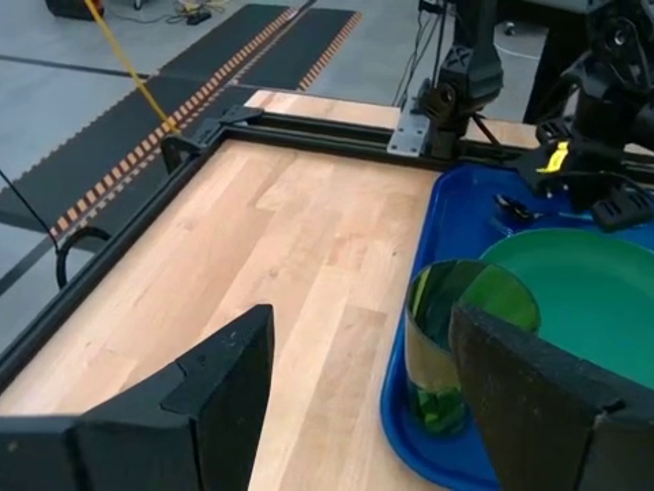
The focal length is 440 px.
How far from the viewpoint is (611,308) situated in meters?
0.474

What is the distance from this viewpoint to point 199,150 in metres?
0.697

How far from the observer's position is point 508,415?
0.079m

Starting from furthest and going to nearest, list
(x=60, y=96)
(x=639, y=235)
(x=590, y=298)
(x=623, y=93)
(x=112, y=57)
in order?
(x=112, y=57) → (x=60, y=96) → (x=639, y=235) → (x=590, y=298) → (x=623, y=93)

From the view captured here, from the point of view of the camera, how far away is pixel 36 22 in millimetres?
3712

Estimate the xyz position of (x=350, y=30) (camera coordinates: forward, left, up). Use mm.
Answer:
(3306, -177, 1609)

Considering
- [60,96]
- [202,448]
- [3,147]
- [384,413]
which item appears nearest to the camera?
[202,448]

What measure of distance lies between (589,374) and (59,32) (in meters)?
4.460

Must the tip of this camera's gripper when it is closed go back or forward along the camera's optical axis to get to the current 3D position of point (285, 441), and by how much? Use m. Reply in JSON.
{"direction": "forward", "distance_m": 0.286}

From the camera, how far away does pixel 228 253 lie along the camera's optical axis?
1.858 ft

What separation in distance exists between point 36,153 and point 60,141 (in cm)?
13.9

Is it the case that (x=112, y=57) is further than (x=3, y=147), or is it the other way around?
(x=112, y=57)

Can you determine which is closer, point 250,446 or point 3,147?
point 250,446

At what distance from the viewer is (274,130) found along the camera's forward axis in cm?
74.9

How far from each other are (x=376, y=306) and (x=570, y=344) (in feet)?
0.663

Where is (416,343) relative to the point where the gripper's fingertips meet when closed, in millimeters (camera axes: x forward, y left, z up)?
(190, -51, -46)

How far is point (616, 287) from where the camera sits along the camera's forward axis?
487 millimetres

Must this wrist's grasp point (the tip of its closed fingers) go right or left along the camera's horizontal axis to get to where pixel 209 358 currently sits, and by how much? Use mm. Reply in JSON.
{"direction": "left", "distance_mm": 29}

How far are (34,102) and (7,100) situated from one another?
0.683 ft

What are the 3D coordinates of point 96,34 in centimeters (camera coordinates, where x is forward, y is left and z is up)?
(345.5, 183.1, 166.7)

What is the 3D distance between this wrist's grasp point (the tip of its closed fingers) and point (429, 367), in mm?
213

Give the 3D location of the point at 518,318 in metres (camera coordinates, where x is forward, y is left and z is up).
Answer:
(0.312, -0.135, -0.052)

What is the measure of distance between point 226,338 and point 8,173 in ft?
8.668

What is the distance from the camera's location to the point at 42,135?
2.416 metres

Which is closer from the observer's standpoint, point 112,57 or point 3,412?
point 3,412

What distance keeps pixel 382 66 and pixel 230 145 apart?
242.3 centimetres

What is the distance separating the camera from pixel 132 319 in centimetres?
49.5
